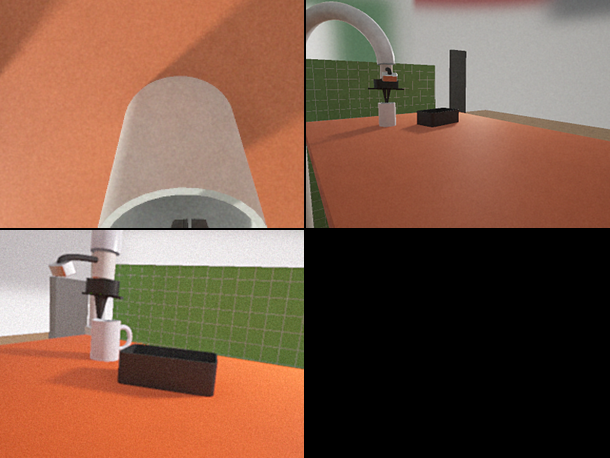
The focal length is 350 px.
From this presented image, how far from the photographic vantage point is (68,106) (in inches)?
8.14

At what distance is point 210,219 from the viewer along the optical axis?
0.178 m

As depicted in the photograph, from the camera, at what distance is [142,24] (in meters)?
0.180

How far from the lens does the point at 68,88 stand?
7.91 inches

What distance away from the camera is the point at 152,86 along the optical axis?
191 mm

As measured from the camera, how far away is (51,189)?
23.9cm

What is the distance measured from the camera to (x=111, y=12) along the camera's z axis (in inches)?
6.99
